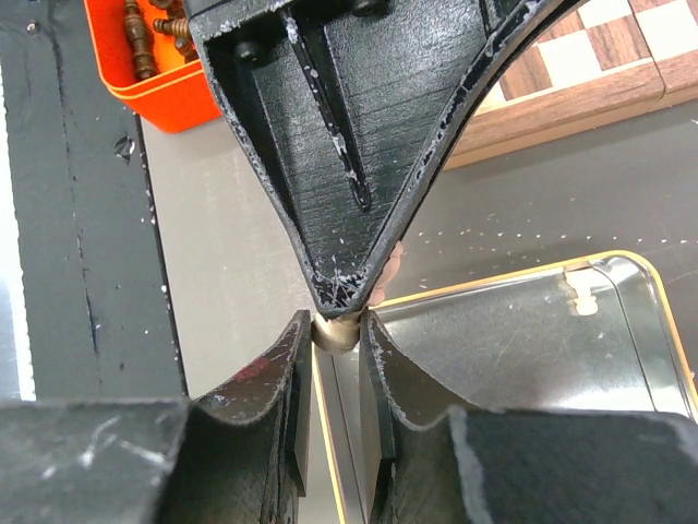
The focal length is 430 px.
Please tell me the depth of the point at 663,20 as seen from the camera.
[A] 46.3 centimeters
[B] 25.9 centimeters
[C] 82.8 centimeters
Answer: [B]
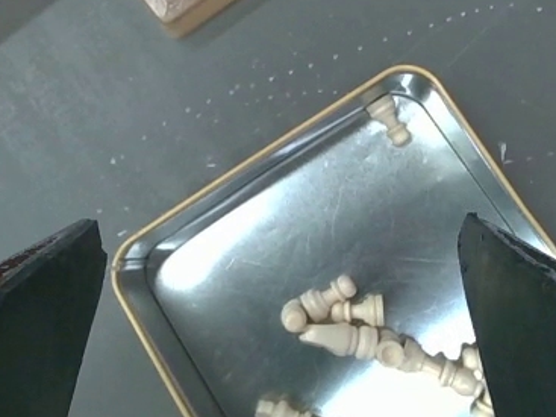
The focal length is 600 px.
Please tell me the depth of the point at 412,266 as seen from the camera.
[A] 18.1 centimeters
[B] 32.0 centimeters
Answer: [B]
